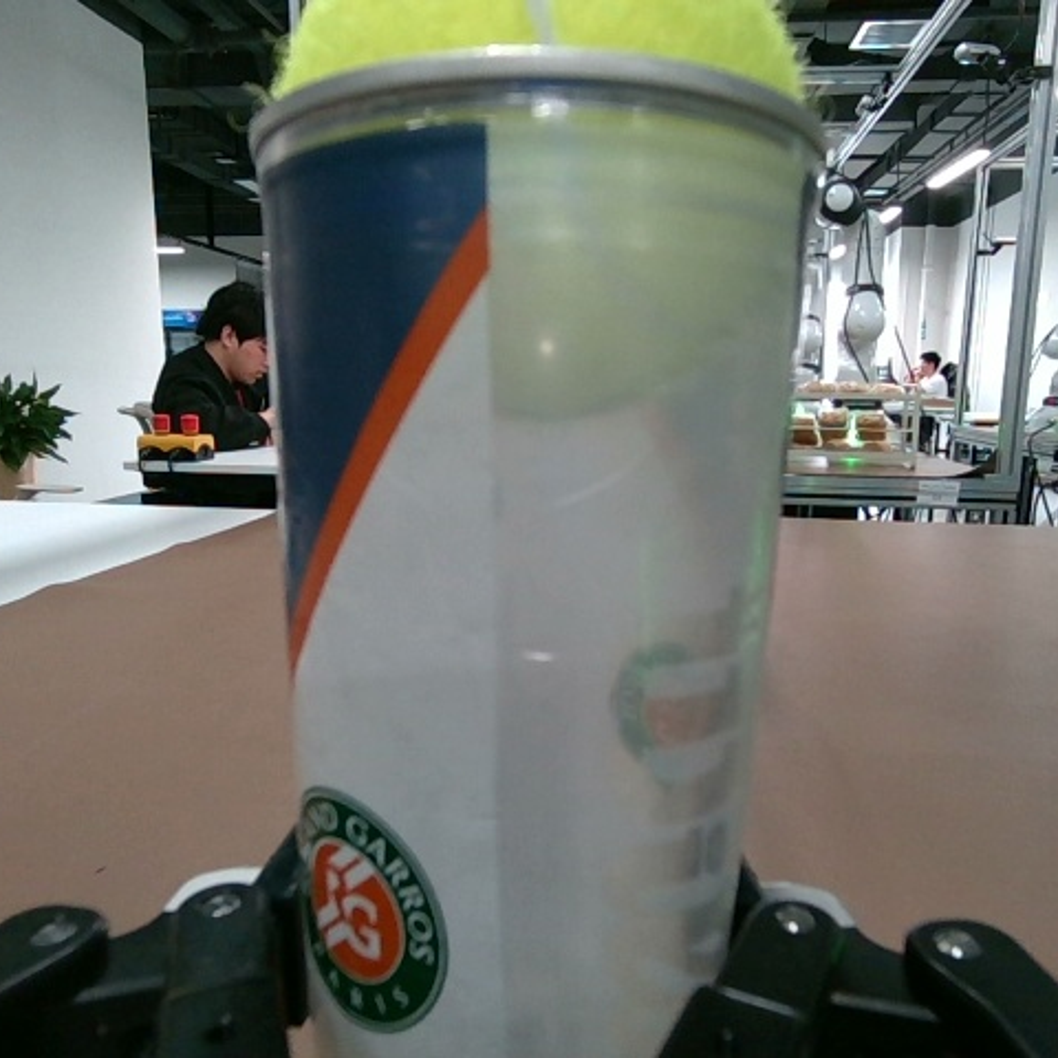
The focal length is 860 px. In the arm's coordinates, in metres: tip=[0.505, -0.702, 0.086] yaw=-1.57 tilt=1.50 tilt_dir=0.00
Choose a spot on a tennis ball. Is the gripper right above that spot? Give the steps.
Tennis ball: pixel (739, 38)
Where the gripper would land: below the image
Offset right in the image ≈ 0.026 m
Offset up in the image ≈ -0.064 m, ignoring height (the point only appears above the landing spot because of the viewpoint)
Image right, in the arm's axes = (cos(yaw), sin(yaw)) = (cos(-1.57), sin(-1.57)) = (0.001, -1.000)
Image up, in the arm's axes = (-sin(yaw), cos(yaw)) = (1.000, 0.001)
Move = offset right × image right + offset up × image up = 0.026 × (0.001, -1.000) + (-0.064) × (1.000, 0.001) = (-0.064, -0.026) m
Goal = tip + move = (0.505, -0.702) + (-0.064, -0.026) = (0.441, -0.728) m
Length of the move = √((-0.064)² + (-0.026)²) = 0.069 m
Lined up (within 0.02 m)? 0.069 ≥ 0.02, so no
